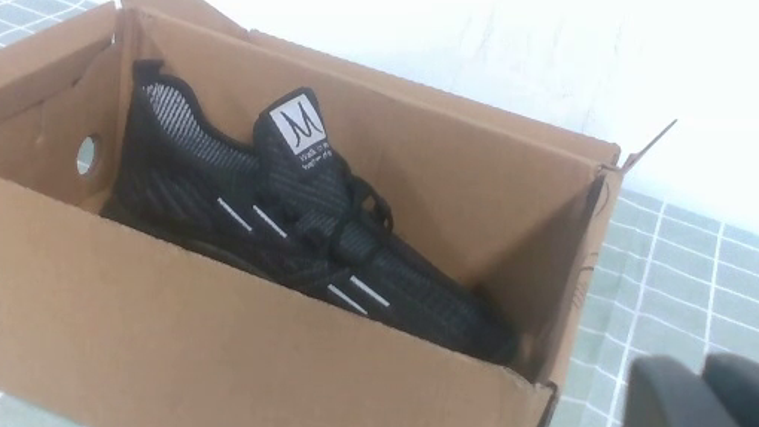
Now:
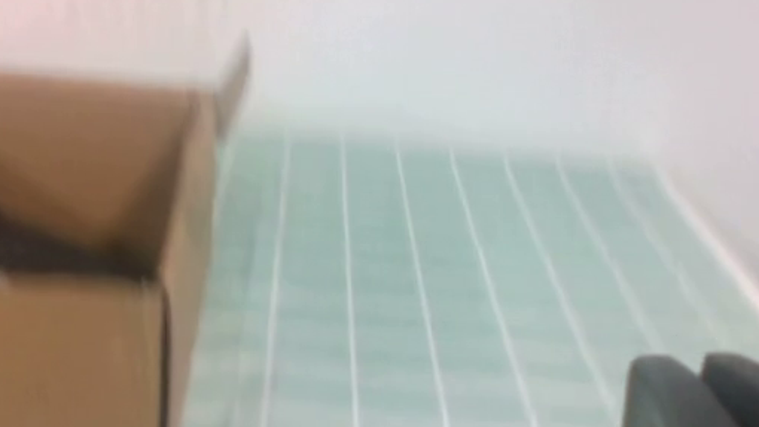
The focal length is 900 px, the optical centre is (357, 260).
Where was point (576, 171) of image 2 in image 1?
out of view
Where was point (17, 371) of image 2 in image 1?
[399, 423]
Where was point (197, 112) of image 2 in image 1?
[601, 189]
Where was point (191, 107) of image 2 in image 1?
[595, 183]
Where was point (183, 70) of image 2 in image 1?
[579, 117]
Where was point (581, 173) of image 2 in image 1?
out of view
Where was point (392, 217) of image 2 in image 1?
out of view
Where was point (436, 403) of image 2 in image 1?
out of view
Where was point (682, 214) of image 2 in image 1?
out of view
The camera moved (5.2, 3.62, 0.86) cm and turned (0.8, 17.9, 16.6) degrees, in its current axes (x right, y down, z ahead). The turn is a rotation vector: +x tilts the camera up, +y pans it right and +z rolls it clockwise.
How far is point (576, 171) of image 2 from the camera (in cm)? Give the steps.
Match in image 1: out of view, so can't triangulate
Depth by eye ≈ 75.9 cm
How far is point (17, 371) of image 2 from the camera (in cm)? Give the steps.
Match in image 1: (399, 423)
Lens distortion: small
With the camera's turn undone = (399, 423) rotated by (-0.8, -17.9, -16.6) degrees = (165, 463)
Parallax in x = 165 - 17 = 148 px
Pixels from centre = 165 - 357 = -192 px
Depth = (focal length × move right - pixels from centre × move ahead) / parallax = (900 × 5.2 - (-192) × 0.86) / 148 = (4680 - (-165.12)) / 148 = 4845.12 / 148 = 32.7 cm
